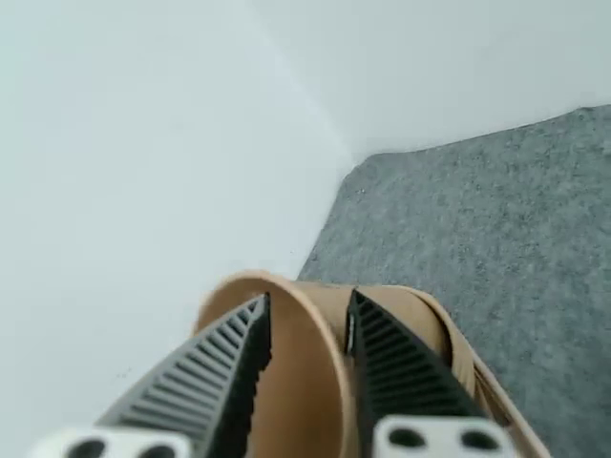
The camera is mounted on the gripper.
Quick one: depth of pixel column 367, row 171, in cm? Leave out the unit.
62.6
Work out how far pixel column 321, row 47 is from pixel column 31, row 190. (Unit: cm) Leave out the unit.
36.6
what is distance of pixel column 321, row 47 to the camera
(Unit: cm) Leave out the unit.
54.4
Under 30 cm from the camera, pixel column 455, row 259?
No
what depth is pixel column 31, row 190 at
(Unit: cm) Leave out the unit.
36.1
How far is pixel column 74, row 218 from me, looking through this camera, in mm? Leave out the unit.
381
